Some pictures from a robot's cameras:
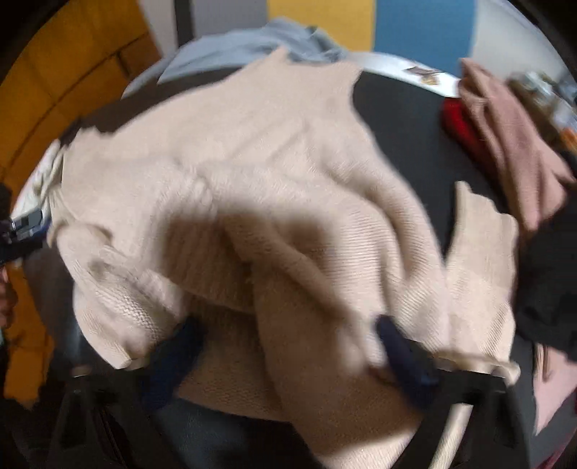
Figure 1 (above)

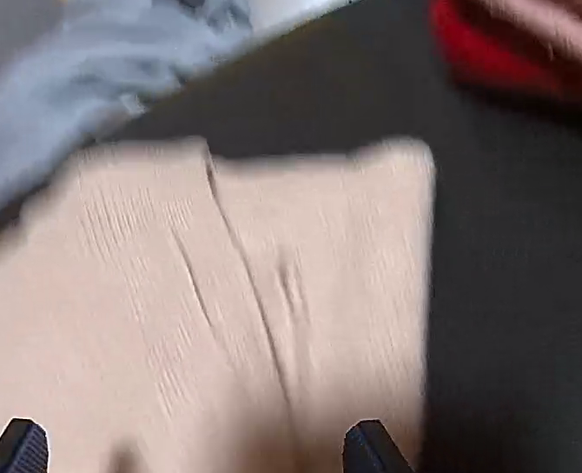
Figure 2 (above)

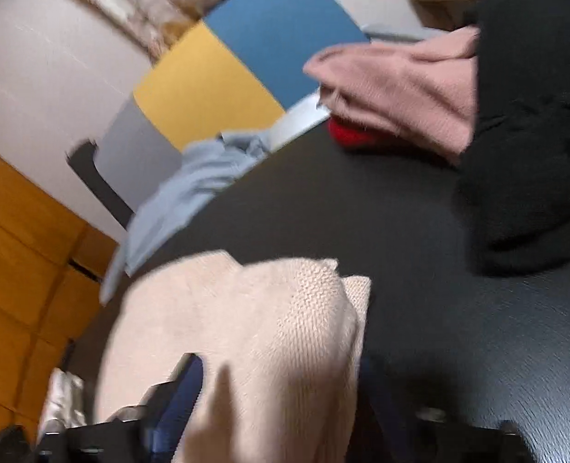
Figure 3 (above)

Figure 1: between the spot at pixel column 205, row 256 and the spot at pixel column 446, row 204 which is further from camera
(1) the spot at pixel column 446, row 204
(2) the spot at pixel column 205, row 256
1
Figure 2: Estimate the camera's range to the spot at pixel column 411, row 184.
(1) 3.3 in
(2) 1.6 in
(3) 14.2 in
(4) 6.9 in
4
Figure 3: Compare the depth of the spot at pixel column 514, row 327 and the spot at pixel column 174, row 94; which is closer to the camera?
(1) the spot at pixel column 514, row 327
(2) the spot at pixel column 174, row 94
1
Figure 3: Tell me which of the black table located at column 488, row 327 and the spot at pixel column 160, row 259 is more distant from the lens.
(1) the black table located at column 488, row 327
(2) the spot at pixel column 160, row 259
2
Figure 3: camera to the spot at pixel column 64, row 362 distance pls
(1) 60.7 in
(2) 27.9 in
2
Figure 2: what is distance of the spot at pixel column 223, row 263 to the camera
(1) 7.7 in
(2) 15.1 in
1
